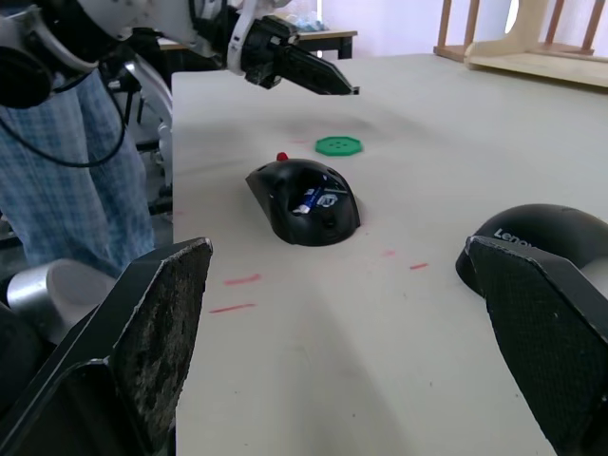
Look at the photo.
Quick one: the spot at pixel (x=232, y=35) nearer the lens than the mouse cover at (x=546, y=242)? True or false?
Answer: False
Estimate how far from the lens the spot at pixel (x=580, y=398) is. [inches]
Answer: Roughly 2.4 inches from the viewpoint.
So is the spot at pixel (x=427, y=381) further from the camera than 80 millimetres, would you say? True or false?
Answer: True
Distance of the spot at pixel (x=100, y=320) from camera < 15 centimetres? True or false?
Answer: True
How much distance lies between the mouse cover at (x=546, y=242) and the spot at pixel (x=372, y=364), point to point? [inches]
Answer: Close to 4.5 inches.
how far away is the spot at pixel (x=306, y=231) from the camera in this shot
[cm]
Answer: Maybe 23.8 centimetres.
